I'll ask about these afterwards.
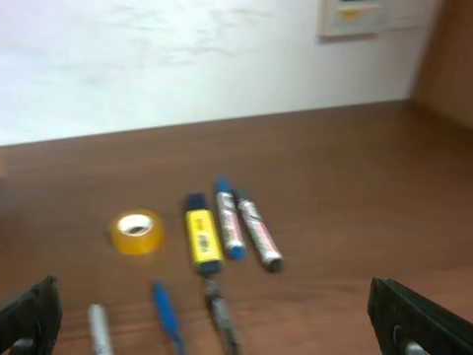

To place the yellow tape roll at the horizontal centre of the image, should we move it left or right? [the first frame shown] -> right
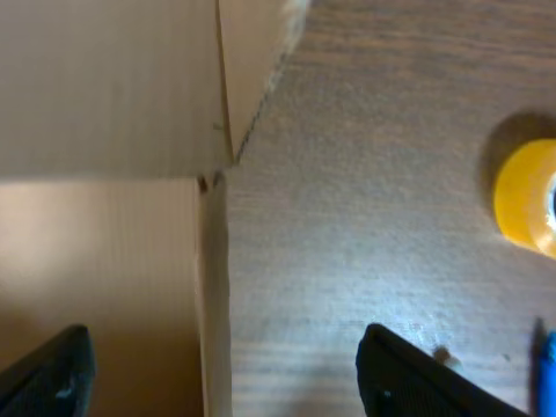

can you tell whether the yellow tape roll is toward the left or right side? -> right
